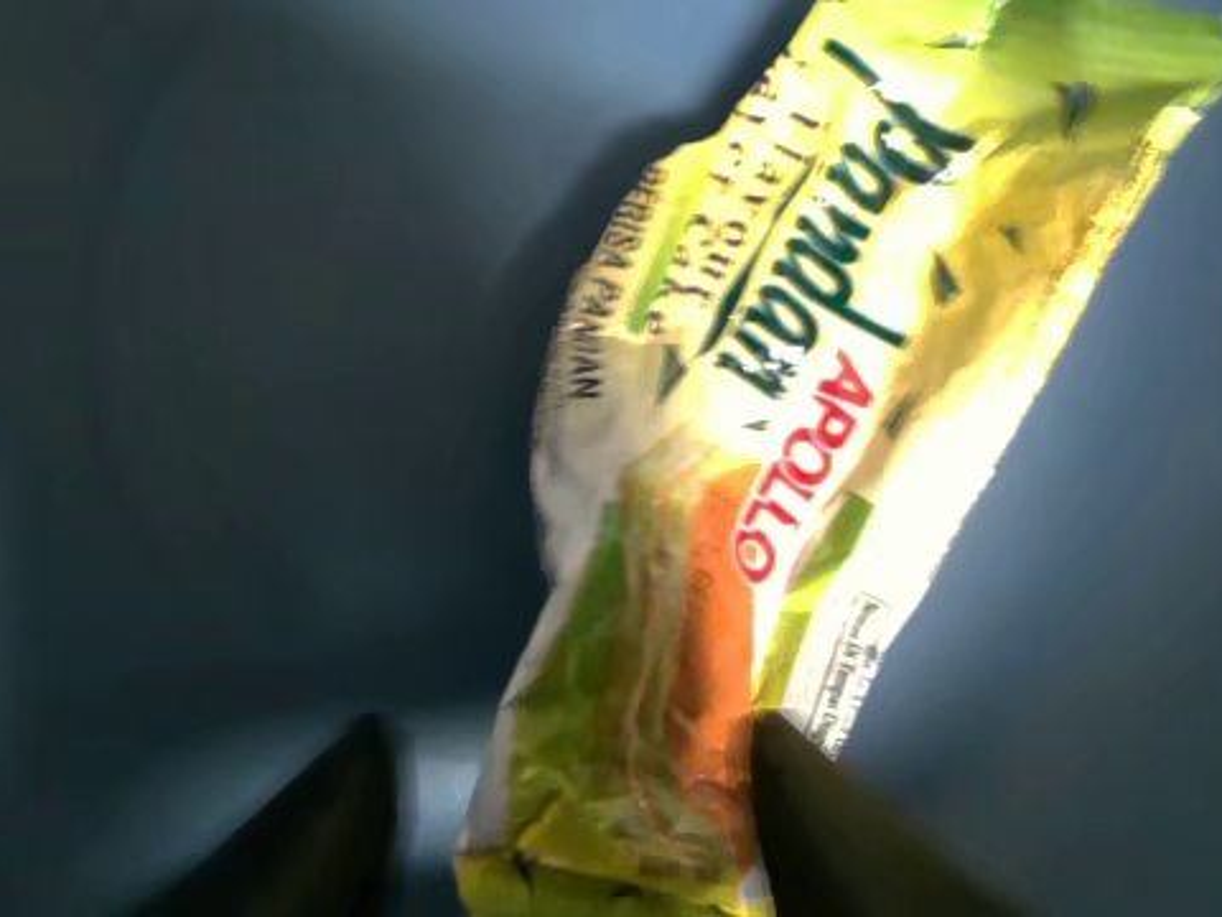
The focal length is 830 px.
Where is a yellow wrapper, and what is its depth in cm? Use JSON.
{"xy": [838, 278], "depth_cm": 9.3}
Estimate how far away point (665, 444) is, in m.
0.091
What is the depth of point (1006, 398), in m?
0.097
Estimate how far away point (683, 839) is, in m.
0.079
